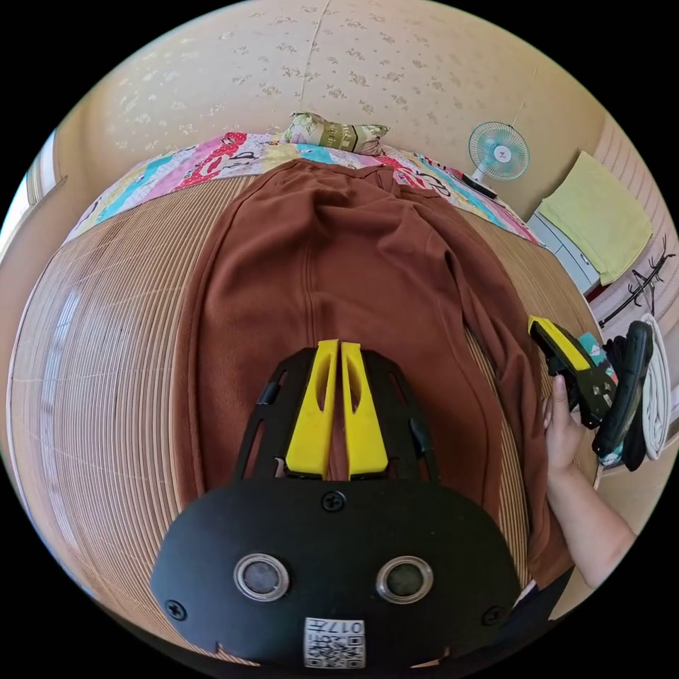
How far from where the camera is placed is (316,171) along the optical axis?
13.52 inches

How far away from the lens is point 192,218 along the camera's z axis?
0.208m

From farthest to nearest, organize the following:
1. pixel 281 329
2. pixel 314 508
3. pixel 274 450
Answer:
pixel 281 329
pixel 274 450
pixel 314 508

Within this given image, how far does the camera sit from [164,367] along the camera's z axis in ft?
0.404

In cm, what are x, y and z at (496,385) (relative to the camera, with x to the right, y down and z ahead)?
(17.2, 4.4, 18.3)

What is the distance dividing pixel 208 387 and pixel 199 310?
72 mm

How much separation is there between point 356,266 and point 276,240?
0.094 metres

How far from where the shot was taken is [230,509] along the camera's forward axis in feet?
0.130

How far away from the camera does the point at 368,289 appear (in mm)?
203

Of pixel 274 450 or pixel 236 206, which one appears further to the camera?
pixel 236 206

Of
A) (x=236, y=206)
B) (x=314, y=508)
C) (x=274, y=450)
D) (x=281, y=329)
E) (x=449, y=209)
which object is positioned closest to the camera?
(x=314, y=508)

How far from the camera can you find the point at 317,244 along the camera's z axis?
218 millimetres

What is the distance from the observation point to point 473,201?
1.881ft

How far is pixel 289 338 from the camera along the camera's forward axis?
16.0 centimetres

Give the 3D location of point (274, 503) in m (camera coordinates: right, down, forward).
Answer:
(-0.019, 0.044, 0.043)

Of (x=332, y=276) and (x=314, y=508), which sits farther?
(x=332, y=276)

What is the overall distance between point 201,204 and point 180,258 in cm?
14.5

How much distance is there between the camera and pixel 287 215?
22.0 centimetres

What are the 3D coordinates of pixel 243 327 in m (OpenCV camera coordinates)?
(-0.081, -0.015, 0.152)

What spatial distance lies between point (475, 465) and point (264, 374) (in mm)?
193

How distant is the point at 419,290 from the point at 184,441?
10.40 inches

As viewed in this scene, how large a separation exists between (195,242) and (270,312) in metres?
0.156

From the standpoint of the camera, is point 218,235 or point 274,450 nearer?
point 274,450
